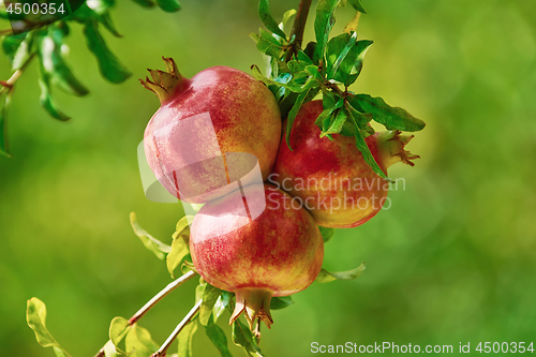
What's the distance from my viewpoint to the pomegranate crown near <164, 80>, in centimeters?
43.7
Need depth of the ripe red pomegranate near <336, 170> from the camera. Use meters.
0.445
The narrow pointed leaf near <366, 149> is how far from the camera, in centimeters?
41.8
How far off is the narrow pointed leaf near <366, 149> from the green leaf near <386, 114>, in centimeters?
3.0
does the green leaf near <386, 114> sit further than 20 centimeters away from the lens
Yep
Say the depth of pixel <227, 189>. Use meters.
0.447
